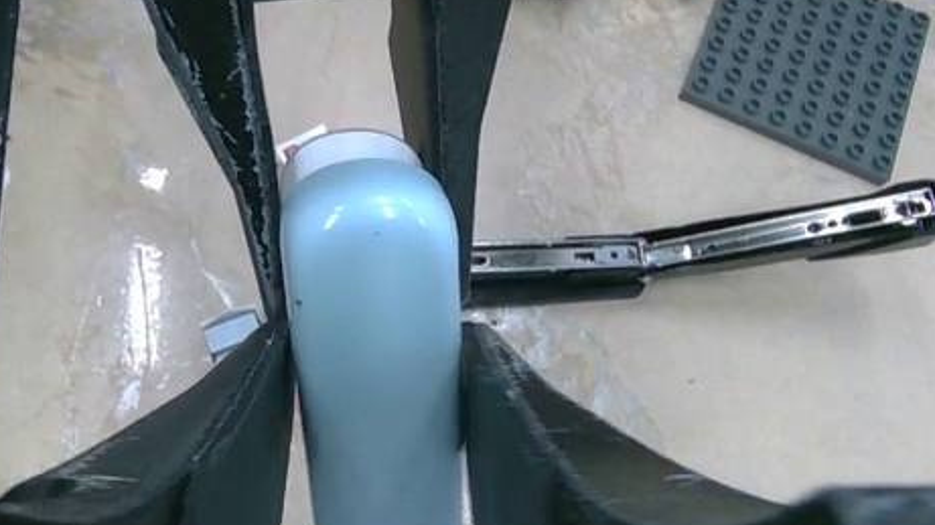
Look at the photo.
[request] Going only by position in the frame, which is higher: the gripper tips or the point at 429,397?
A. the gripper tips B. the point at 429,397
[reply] A. the gripper tips
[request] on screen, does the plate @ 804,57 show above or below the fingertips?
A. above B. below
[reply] A. above
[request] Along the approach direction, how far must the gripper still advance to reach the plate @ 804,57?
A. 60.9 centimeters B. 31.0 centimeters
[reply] B. 31.0 centimeters
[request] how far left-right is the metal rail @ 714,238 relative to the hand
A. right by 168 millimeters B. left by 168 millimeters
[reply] A. right by 168 millimeters
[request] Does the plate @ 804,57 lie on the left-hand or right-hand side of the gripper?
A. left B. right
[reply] B. right
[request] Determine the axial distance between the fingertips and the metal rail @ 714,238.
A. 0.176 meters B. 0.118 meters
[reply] A. 0.176 meters
